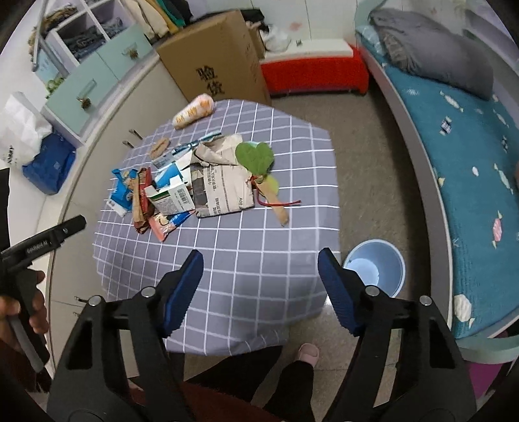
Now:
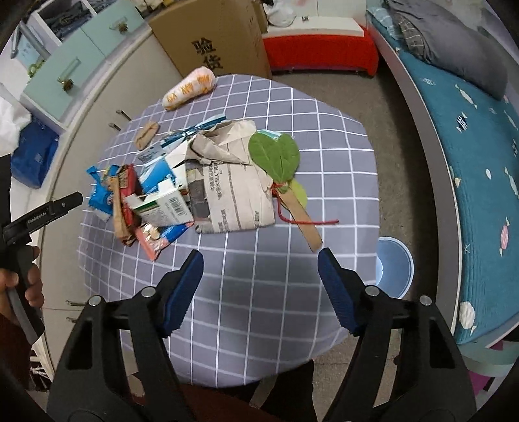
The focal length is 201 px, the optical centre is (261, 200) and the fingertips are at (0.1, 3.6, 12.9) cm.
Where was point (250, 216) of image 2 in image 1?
[236, 201]
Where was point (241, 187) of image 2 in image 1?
[230, 181]
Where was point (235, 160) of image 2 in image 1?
[226, 162]
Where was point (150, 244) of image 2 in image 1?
[160, 228]
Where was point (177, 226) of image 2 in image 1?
[182, 213]
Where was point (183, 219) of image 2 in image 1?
[187, 207]
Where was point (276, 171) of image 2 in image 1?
[254, 167]
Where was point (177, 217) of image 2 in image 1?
[182, 204]
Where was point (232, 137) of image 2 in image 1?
[225, 147]
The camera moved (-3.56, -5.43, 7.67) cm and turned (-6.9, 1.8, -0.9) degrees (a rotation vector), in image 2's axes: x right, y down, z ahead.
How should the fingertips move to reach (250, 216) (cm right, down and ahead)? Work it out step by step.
In image 1: (236, 201)
Lens distortion: small
Without the rotation = (236, 201) rotated by (6.9, -1.8, 0.9) degrees = (230, 176)
Parallax in y = 176 - 216 = -40 px
Pixels from centre = 176 - 200 = -24 px
Depth = (focal length * move down - pixels from centre * move ahead) / parallax = (201 * (-5.43) - (-24) * 7.67) / (-40) = (-1091.43 - (-184.08)) / (-40) = -907.35 / (-40) = 22.7 cm
Right of the camera ≈ -1.1 cm
Down from the camera ≈ 1.7 cm
From the fingertips = (right, down, depth) - fingertips = (-1.1, 1.7, 22.7) - (0.1, 3.6, 12.9) = (-1.2, -1.9, 9.8) cm
Is that point where the fingertips would close? no
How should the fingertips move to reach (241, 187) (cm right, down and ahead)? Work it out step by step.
In image 1: (230, 181)
Lens distortion: small
Without the rotation = (230, 181) rotated by (6.9, -1.8, 0.9) degrees = (223, 155)
Parallax in y = 155 - 187 = -32 px
Pixels from centre = 155 - 200 = -45 px
Depth = (focal length * move down - pixels from centre * move ahead) / parallax = (201 * (-5.43) - (-45) * 7.67) / (-32) = (-1091.43 - (-345.15)) / (-32) = -746.28 / (-32) = 23.3 cm
Right of the camera = (x - centre x) * depth / focal length = (241 - 261) * 23.3 / 201 = -2.3 cm
Down from the camera = (y - centre y) * depth / focal length = (187 - 200) * 23.3 / 201 = -1.5 cm
From the fingertips = (right, down, depth) - fingertips = (-2.3, -1.5, 23.3) - (0.1, 3.6, 12.9) = (-2.4, -5.1, 10.4) cm
Is that point where the fingertips would close? no
